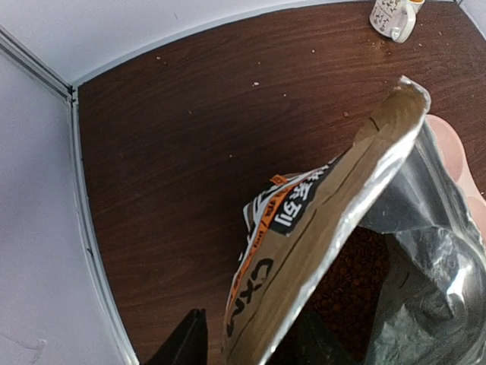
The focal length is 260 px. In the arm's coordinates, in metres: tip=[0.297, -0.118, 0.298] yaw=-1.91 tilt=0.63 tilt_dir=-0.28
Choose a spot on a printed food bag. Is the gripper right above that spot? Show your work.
Printed food bag: pixel (294, 243)
Going straight down, the gripper lands at: (252, 323)
Gap right in the picture ≈ 0.015 m
Gap up in the picture ≈ 0.032 m
Picture right, in the arm's axes = (cos(yaw), sin(yaw)) = (cos(-1.91), sin(-1.91)) = (-0.333, -0.943)
Picture up, in the arm's axes = (-sin(yaw), cos(yaw)) = (0.943, -0.333)
Move = gap right × picture right + gap up × picture up = 0.015 × (-0.333, -0.943) + 0.032 × (0.943, -0.333) = (0.025, -0.025) m
New position = tip + move = (0.297, -0.118) + (0.025, -0.025) = (0.322, -0.143) m
Length of the move = √(0.025² + (-0.025)²) = 0.035 m
Lined up (within 0.02 m)? 0.035 ≥ 0.02, so no
